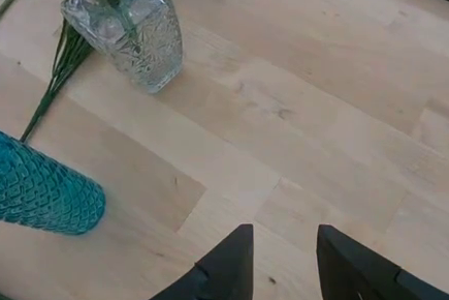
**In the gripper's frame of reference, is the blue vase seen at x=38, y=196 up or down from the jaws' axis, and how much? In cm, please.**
3.5 cm down

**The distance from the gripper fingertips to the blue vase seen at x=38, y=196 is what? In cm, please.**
19.7 cm

